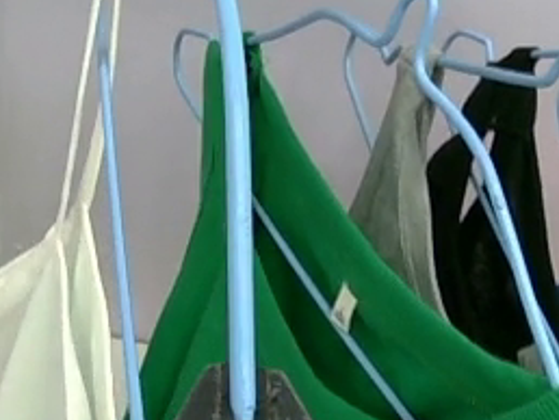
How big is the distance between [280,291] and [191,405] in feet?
0.879

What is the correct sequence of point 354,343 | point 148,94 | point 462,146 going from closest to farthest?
1. point 354,343
2. point 462,146
3. point 148,94

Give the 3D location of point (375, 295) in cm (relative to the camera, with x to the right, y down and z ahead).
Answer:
(3.7, 3.3, 32.6)

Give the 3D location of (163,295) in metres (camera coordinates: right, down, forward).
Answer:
(-0.109, 0.081, 0.791)

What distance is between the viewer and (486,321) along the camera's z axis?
408 mm

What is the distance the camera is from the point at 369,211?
1.360 feet

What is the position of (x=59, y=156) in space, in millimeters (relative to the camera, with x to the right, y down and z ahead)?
(-186, -44, 717)

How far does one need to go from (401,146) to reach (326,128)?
299 mm

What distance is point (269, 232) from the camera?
400 millimetres

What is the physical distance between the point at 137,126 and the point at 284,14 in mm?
155

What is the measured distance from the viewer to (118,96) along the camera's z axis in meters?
0.680

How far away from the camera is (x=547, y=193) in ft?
2.256

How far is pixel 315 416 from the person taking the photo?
0.346 m

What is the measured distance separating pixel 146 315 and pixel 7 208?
162 millimetres

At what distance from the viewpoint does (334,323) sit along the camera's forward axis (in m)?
0.350

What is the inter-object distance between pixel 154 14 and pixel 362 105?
0.560 ft

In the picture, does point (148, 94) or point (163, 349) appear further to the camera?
point (148, 94)

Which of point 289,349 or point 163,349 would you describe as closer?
point 289,349

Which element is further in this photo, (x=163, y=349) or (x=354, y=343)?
(x=163, y=349)

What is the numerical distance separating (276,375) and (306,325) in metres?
0.233

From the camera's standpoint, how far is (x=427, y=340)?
0.300 meters

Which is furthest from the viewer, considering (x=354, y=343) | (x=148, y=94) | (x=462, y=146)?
(x=148, y=94)

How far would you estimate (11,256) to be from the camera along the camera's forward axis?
30.67 inches
